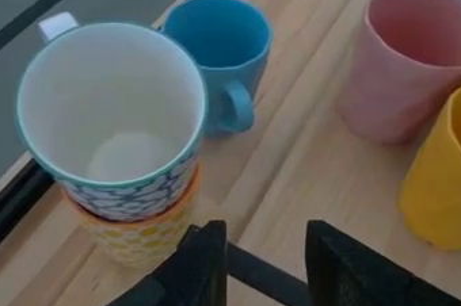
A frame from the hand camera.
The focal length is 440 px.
Q1. Is the blue mug seen at (220, 49) leftwards compared to the claw? (yes/no)
A1. yes

Q2. how far ahead along the gripper direction is the blue mug seen at (220, 49)
Tell me briefly.
A2. Around 0.302 m forward.

Q3. lateral delta fingertips to the white patterned mug seen at (111, 123)
Answer in a sentence.
A3. It comes to 0.080 m left.

Q4. Determine the axial distance between the fingertips and the white patterned mug seen at (111, 123). Answer in a sentence.
A4. It's 0.146 m.

